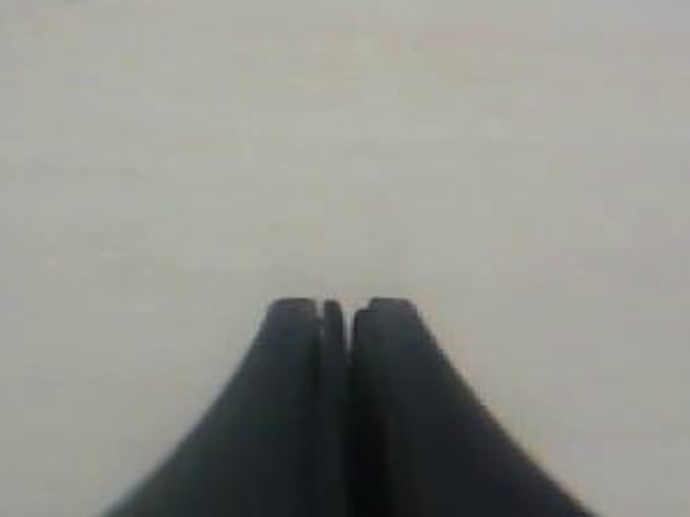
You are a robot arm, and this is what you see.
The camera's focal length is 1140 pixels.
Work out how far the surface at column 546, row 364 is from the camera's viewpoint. Estimated at 402 mm.
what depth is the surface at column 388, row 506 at Approximately 80 mm.
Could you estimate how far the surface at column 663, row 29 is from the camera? Somewhere near 616 mm.
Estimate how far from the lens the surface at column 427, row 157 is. About 488 mm.
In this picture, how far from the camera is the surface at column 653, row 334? It's about 421 mm away.
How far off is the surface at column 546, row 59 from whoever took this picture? Its depth is about 570 mm.
